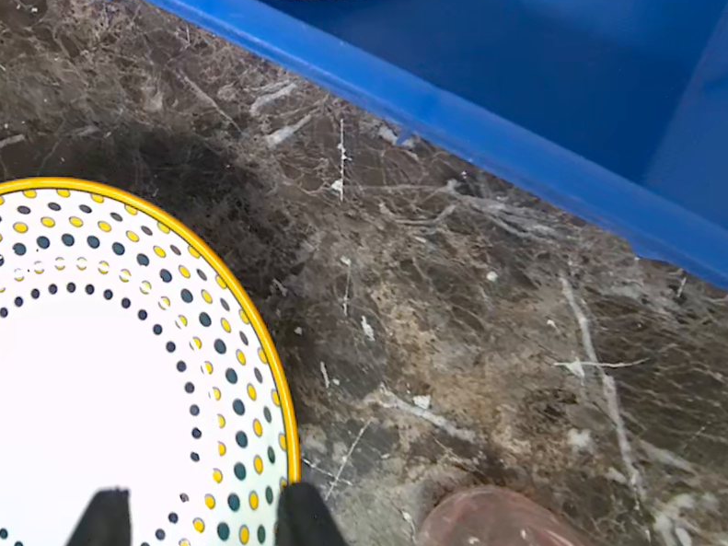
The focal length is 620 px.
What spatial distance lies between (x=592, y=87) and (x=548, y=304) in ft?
0.28

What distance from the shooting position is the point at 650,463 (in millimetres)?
299

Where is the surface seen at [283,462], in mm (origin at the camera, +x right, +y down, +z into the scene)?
(-33, 67, 250)

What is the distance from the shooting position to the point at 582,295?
293mm

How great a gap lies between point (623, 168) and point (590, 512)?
0.432 ft

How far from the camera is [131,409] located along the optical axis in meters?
0.28

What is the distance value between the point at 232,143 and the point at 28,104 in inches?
4.27

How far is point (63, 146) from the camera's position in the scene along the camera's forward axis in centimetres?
28.0

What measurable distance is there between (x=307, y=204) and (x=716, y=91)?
6.18 inches

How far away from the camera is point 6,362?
0.27 meters

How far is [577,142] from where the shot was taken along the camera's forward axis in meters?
0.28

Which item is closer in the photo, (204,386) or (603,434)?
(204,386)

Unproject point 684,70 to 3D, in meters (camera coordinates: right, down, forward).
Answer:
(0.124, -0.079, 0.281)

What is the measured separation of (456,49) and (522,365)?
128mm

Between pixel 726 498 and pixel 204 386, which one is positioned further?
pixel 726 498

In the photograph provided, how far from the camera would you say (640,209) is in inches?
7.48

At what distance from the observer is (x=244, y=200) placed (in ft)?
0.94

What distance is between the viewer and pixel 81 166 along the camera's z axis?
0.922ft

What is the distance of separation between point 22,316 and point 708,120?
289 mm

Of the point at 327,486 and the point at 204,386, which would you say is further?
the point at 327,486

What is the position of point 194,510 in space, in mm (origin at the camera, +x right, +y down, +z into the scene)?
(-77, 97, 282)
